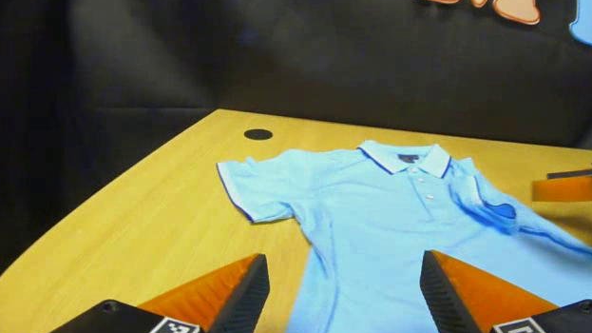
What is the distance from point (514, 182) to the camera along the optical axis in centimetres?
41.8

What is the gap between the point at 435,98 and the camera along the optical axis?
0.583m

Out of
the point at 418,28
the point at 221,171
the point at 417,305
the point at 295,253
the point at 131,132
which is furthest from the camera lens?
the point at 131,132

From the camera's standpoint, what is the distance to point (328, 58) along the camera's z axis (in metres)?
0.571

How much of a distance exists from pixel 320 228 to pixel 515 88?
590 millimetres

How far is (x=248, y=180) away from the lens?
389 mm

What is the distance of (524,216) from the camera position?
0.952 ft

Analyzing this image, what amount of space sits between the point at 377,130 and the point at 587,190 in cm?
44.4

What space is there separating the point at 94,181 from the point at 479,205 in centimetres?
84.5

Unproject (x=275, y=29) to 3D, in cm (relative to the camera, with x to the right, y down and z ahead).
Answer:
(-5.1, -30.6, 55.3)

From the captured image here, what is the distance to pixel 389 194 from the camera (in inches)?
14.64

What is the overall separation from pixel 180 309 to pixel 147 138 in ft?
2.115

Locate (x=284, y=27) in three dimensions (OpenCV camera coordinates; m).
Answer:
(-0.032, -0.312, 0.549)

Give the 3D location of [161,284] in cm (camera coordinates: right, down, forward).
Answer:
(-11.7, 11.5, 22.2)

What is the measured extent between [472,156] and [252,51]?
50.6 centimetres

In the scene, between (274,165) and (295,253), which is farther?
(274,165)

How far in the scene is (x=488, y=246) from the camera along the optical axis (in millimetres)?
270

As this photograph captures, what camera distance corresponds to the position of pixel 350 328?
191 millimetres

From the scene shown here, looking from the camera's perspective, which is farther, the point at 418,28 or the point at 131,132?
the point at 131,132

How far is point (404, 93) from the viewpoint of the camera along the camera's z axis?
58.8cm

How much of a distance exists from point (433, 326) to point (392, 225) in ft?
0.473

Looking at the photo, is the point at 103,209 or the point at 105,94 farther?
the point at 105,94

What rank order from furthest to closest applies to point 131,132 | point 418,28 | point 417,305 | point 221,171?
point 131,132 > point 418,28 > point 221,171 > point 417,305
